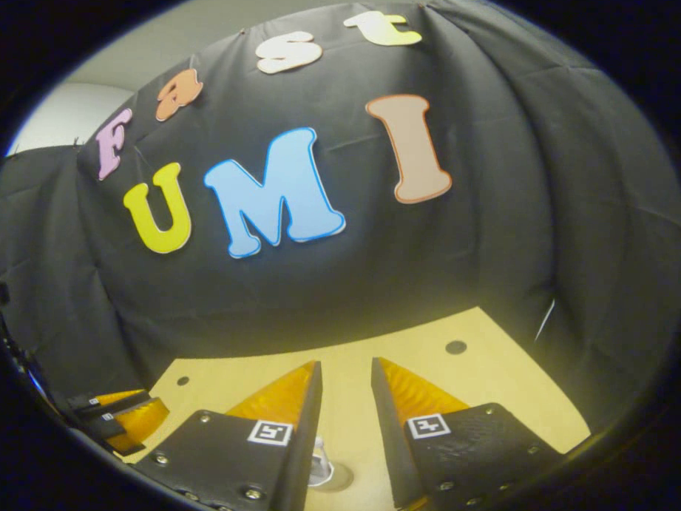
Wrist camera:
Compute the depth of the spot at (389, 323) in camera coordinates.
Around 0.695 m
Report the depth value at the spot at (302, 307).
Around 0.674 m
How far off is the spot at (194, 141) from whoever took this picture?
Around 0.543 m
how far away is the spot at (280, 248) from the camera in this shot
Around 0.617 m
Judging from the image, how far is the spot at (471, 189) from the spot at (302, 307)?
Around 0.613 m
Determine whether the spot at (385, 193) is positioned at a distance of less than 1 m from the camera. Write 1 for yes and 0 for no.
1
Distance of the spot at (471, 189) from the lens?
Around 0.559 m
Camera distance of the spot at (183, 380)?
Around 0.621 m
